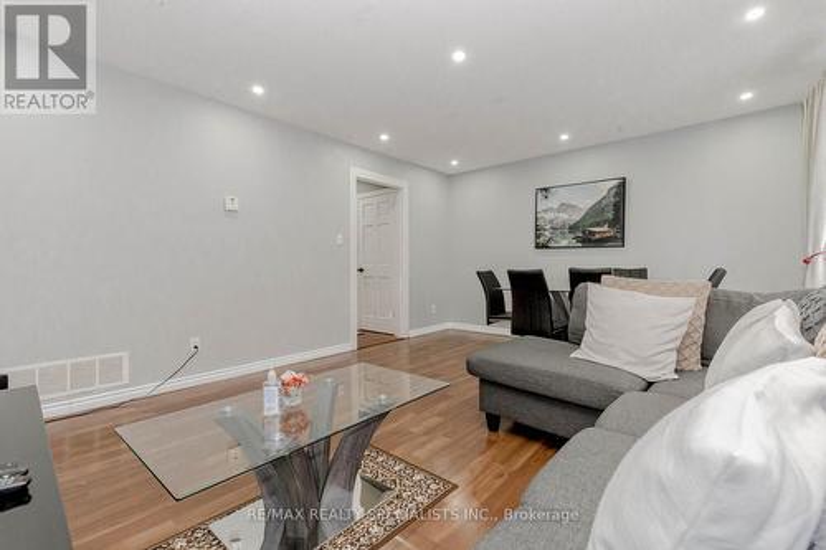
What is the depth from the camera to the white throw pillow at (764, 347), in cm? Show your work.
Opposite edges: (703, 382), (812, 347)
Physical size across the view ≈ 34.0 cm
Apparent size = √((812 − 703)² + (382 − 347)²) = 114 px
Focal length ≈ 370 px
Distance = focal length × physical size ÷ apparent size = 370 × 34.0 ÷ 114 = 110.4 cm
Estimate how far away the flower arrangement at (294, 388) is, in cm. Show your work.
Opposite edges: (291, 369), (291, 406)
Physical size across the view ≈ 15.4 cm
Apparent size = 406 − 369 = 37 px
Distance = focal length × physical size ÷ apparent size = 370 × 15.4 ÷ 37 = 154.0 cm
